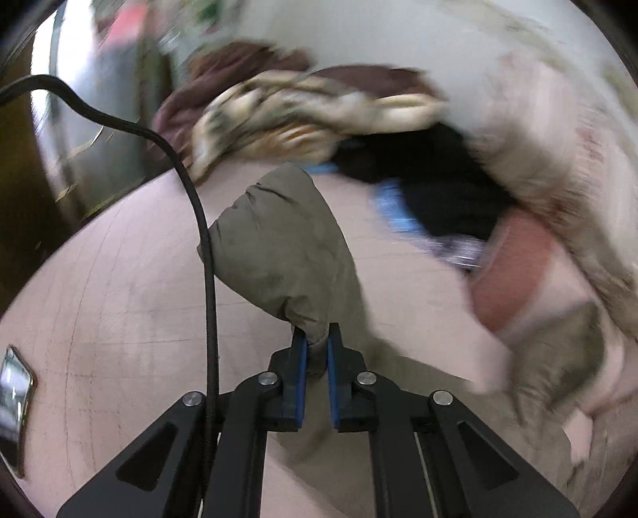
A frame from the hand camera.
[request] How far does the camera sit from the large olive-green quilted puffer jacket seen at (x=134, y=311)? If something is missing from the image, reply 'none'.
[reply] none
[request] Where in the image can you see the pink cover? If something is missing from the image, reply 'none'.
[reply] (x=120, y=303)
